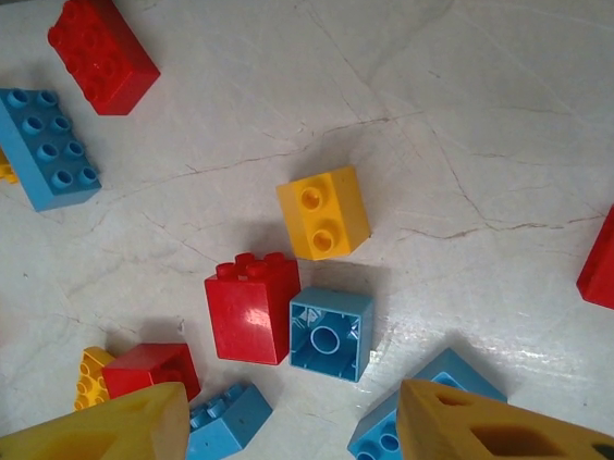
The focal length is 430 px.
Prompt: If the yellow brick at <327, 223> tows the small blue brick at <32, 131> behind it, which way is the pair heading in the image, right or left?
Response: Right.

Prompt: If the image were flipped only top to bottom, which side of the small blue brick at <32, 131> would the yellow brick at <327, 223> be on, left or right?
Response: Right.

